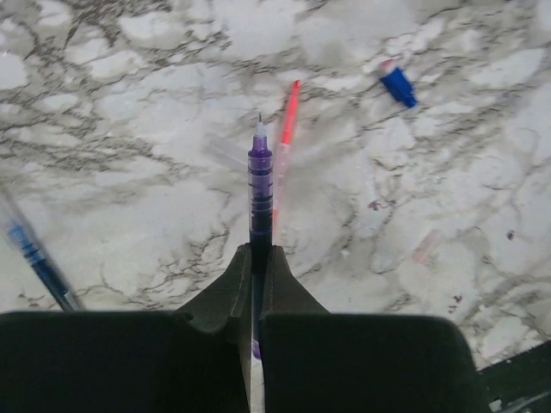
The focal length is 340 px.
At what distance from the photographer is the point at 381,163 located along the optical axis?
0.272 metres

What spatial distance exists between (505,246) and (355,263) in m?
0.158

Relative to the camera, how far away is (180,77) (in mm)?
224

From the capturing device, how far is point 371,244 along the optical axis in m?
0.286

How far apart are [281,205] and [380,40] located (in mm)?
144

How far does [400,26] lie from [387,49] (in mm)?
20

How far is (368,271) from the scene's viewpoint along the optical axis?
11.46 inches

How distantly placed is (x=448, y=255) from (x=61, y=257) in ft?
1.033

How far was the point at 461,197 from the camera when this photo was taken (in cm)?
29.8

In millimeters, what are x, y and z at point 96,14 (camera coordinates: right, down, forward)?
(-112, -121, 206)

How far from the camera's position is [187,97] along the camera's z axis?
0.747ft

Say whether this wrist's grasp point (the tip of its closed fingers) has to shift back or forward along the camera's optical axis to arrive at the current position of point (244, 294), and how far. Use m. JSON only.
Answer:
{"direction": "back", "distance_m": 0.057}

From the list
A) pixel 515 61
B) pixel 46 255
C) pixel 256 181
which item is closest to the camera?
pixel 256 181

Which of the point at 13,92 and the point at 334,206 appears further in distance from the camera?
the point at 334,206

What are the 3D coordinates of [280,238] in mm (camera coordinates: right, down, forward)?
(1, 22, 265)

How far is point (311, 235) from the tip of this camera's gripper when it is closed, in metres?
0.126

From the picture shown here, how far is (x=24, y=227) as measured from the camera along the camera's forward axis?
220 millimetres

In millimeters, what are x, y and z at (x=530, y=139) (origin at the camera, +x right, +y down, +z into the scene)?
(229, -64, 303)

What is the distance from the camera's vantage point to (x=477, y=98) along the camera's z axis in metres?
0.281

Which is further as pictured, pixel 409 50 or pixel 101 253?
pixel 409 50

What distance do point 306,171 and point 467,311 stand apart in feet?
0.720

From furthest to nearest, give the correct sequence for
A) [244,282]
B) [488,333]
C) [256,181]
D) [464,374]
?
[488,333]
[256,181]
[244,282]
[464,374]

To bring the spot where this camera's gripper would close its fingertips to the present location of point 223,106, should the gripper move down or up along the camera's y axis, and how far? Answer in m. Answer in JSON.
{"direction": "up", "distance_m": 0.091}

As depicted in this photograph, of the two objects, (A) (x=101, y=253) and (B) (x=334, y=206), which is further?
(B) (x=334, y=206)

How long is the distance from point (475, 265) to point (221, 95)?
276 millimetres

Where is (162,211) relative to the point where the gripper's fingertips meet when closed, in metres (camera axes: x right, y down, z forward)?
(-0.076, -0.018, 0.090)

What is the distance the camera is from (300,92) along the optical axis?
245 millimetres
